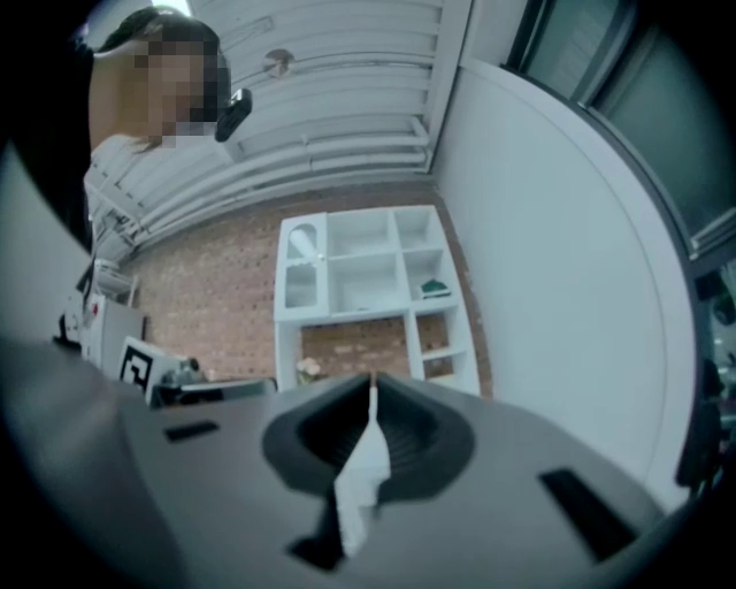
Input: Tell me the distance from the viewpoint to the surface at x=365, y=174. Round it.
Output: 1.4 meters, roughly.
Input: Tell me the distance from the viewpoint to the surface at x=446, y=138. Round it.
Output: 1.1 meters, roughly.
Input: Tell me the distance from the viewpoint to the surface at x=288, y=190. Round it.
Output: 1.5 meters, roughly.
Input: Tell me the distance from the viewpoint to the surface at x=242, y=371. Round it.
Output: 1.0 meters, roughly.
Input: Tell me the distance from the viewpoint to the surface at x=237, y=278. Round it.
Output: 1.2 meters, roughly.
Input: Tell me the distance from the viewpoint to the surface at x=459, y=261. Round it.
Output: 1.3 meters, roughly.
